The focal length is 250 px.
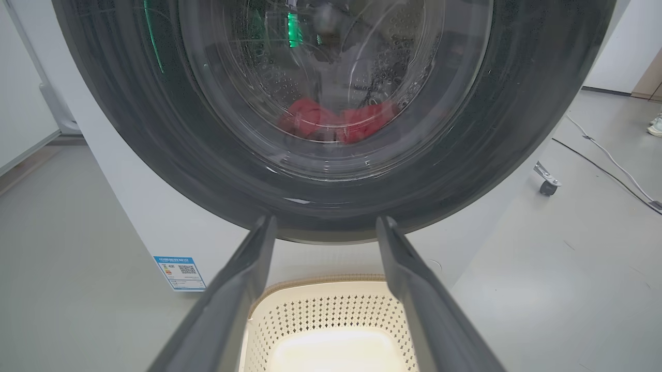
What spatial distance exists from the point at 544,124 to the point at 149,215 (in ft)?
1.612

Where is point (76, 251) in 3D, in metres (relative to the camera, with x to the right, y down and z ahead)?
(-0.535, 0.156, 0.514)

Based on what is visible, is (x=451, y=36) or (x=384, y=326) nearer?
(x=451, y=36)

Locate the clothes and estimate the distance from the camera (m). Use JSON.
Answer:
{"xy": [338, 122], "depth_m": 0.360}

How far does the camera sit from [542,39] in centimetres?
21.3

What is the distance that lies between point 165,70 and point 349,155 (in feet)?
0.717

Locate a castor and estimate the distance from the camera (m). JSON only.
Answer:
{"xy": [547, 183], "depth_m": 0.880}

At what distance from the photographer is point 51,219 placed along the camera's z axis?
57.1 cm

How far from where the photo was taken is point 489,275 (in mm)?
582

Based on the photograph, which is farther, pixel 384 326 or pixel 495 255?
pixel 495 255

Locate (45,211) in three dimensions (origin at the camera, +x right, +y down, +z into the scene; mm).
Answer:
(-693, 82, 588)

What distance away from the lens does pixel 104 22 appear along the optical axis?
7.71 inches

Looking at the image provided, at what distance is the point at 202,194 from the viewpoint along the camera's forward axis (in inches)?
11.53

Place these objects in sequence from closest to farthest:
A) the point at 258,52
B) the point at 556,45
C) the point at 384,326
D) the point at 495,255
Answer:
1. the point at 556,45
2. the point at 258,52
3. the point at 384,326
4. the point at 495,255

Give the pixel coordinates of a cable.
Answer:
(609, 156)

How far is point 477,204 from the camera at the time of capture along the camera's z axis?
0.365m

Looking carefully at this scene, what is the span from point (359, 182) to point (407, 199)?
61 millimetres

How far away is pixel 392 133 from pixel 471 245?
246mm

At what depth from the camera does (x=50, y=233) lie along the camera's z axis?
21.28 inches

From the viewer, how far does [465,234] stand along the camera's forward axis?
40.6cm
